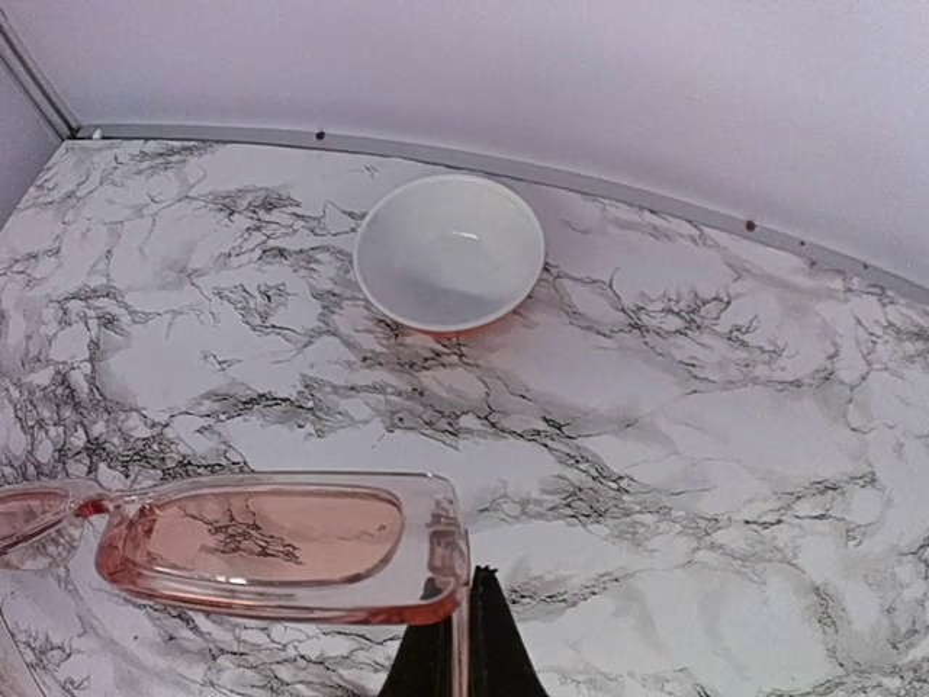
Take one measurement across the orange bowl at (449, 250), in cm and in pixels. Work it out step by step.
True span ≈ 11.8 cm
Edges: (353, 252), (545, 252)
Span in pixels = 545 - 353 = 192 px
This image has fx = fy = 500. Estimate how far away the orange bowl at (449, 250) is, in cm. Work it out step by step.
Distance = focal length * true span / span in pixels = 500 * 11.8 / 192 = 30.7 cm
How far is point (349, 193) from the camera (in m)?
0.399
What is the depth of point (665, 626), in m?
0.248
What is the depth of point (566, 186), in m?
0.395
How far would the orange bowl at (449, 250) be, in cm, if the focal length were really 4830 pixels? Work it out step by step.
Distance = focal length * true span / span in pixels = 4830 * 11.8 / 192 = 296.8 cm
